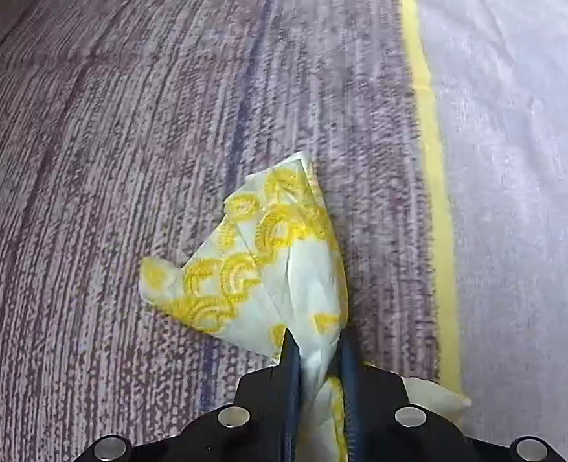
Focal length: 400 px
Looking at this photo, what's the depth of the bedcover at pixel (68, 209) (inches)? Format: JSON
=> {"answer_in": 5.7}
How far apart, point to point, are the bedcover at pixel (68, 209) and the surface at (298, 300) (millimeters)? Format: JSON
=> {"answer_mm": 101}
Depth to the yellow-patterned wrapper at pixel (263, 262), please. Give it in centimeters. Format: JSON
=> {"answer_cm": 11.6}
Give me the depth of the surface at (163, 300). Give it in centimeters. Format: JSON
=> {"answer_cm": 12.1}
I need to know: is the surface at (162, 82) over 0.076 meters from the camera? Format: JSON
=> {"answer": true}
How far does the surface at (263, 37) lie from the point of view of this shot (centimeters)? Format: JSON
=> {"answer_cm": 19.2}
